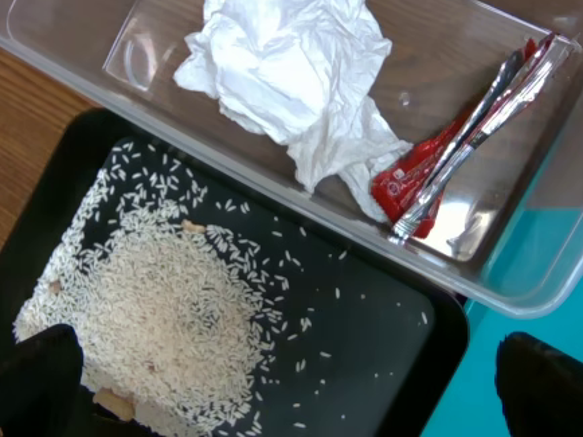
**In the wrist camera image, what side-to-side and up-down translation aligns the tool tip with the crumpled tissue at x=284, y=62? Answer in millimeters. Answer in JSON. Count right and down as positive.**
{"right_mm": -4, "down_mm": -28}

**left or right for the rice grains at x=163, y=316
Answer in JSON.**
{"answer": "left"}

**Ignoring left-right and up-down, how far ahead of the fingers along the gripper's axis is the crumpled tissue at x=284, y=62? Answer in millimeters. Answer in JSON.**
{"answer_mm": 205}

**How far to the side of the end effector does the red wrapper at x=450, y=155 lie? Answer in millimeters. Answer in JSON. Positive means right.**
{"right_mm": 89}

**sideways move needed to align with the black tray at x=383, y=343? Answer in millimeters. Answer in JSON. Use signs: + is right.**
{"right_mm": 59}

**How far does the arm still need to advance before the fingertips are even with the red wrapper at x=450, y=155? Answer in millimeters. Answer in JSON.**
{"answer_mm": 159}

